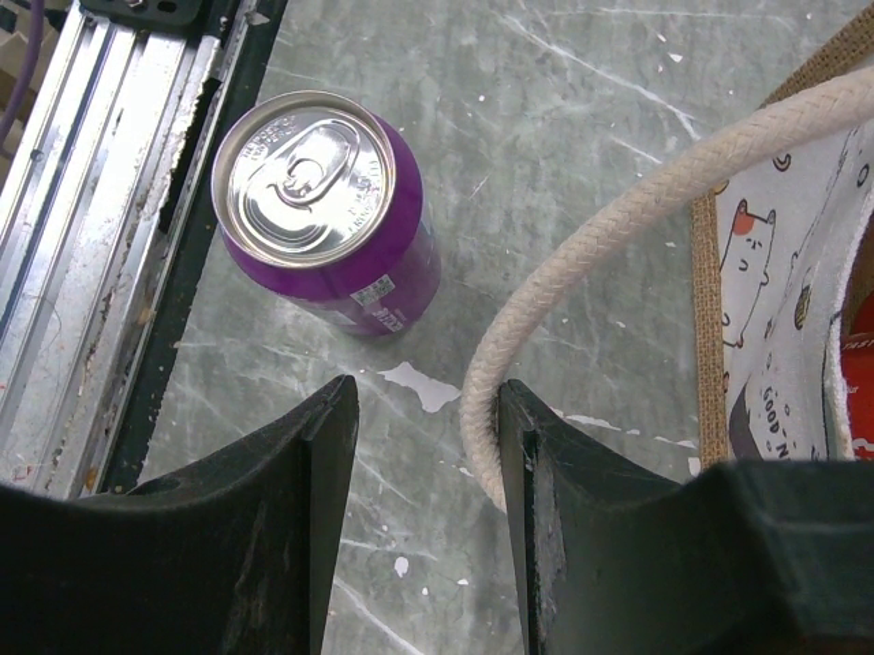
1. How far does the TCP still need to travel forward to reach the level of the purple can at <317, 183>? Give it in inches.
1.8 in.
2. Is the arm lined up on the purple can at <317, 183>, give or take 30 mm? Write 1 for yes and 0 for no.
0
